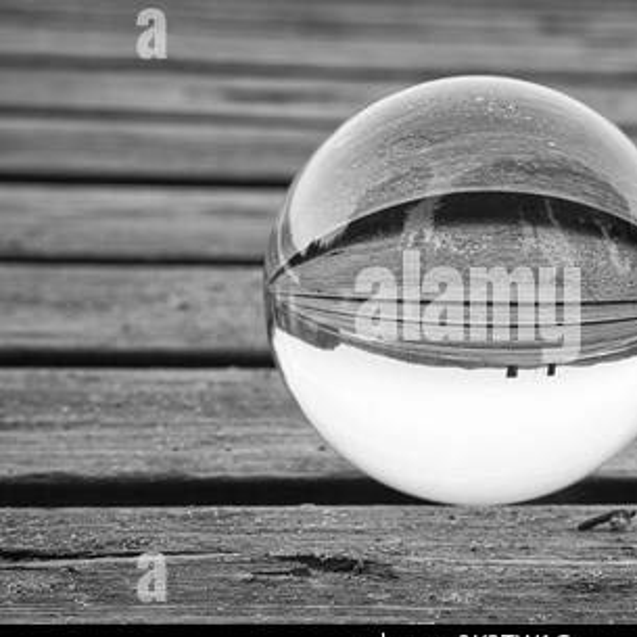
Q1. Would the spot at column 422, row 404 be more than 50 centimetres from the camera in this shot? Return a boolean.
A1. false

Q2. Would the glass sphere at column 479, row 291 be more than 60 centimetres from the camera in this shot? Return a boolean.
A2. false

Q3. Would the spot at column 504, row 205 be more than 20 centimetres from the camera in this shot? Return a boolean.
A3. true

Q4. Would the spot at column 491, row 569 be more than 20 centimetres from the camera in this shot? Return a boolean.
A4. true

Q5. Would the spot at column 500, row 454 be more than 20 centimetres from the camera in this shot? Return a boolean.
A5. true

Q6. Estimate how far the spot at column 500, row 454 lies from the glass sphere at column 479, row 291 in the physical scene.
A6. 3.2 centimetres

